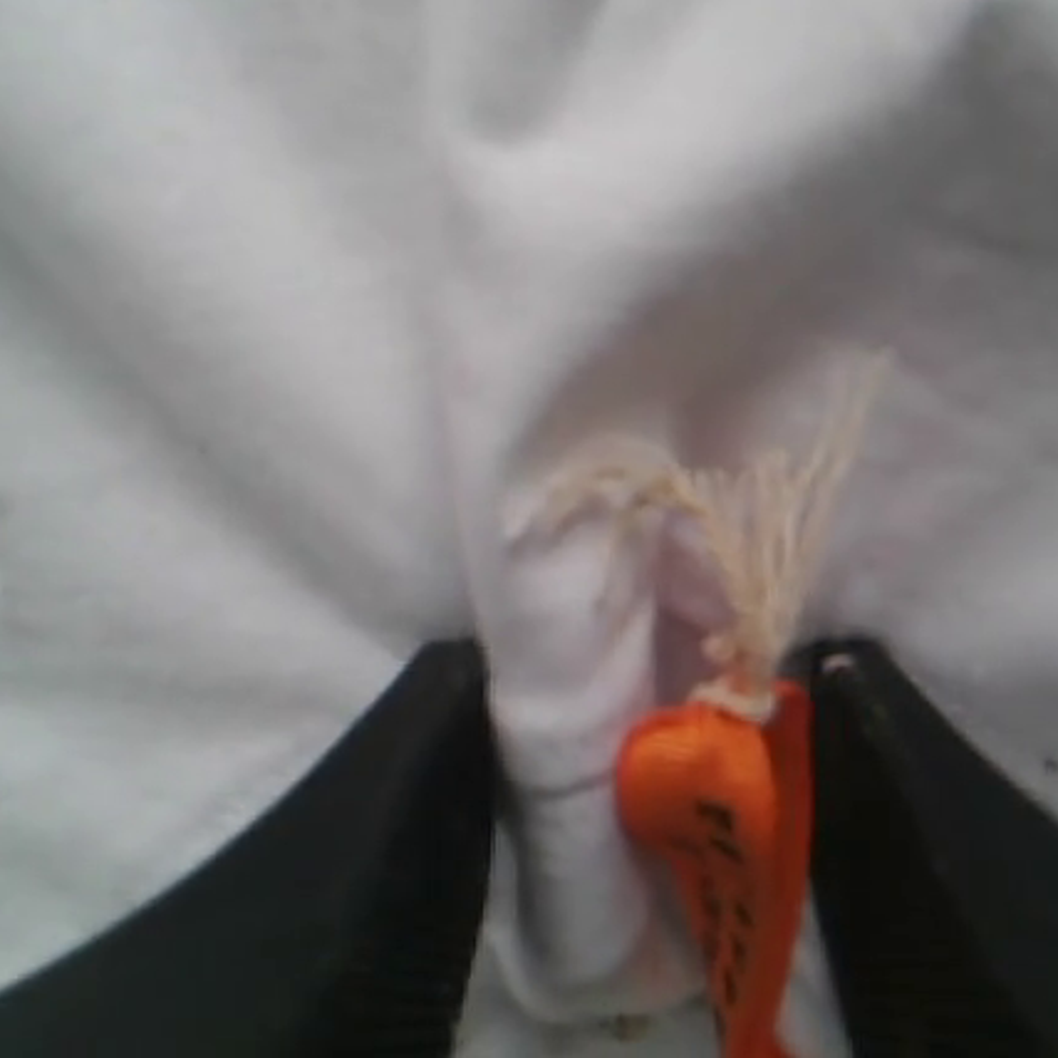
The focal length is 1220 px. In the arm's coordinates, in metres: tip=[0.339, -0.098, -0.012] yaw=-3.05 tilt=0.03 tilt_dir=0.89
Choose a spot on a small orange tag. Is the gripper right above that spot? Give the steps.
Small orange tag: pixel (712, 846)
Where the gripper would land: (664, 734)
Error right in the image ≈ 0.004 m
Error up in the image ≈ 0.001 m
Image right, in the arm's axes = (cos(yaw), sin(yaw)) = (cos(-3.05), sin(-3.05)) = (-0.996, -0.091)
Image up, in the arm's axes = (-sin(yaw), cos(yaw)) = (0.091, -0.996)
Move = error right × image right + error up × image up = 0.004 × (-0.996, -0.091) + 0.001 × (0.091, -0.996) = (-0.004, -0.001) m
Target = tip + move = (0.339, -0.098) + (-0.004, -0.001) = (0.335, -0.099) m
Length of the move = √((-0.004)² + (-0.001)²) = 0.004 m
Lined up (within 0.02 m)? 0.004 < 0.02, so yes
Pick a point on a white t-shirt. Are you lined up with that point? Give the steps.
White t-shirt: pixel (184, 313)
Where the gripper would land: (664, 734)
Error right in the image ≈ -0.042 m
Error up in the image ≈ 0.042 m
Image right, in the arm's axes = (cos(yaw), sin(yaw)) = (cos(-3.05), sin(-3.05)) = (-0.996, -0.091)
Image up, in the arm's axes = (-sin(yaw), cos(yaw)) = (0.091, -0.996)
Move = error right × image right + error up × image up = -0.042 × (-0.996, -0.091) + 0.042 × (0.091, -0.996) = (0.046, -0.038) m
Target = tip + move = (0.339, -0.098) + (0.046, -0.038) = (0.385, -0.136) m
Length of the move = √(0.046² + (-0.038)²) = 0.060 m
Lined up (within 0.02 m)? 0.060 ≥ 0.02, so no
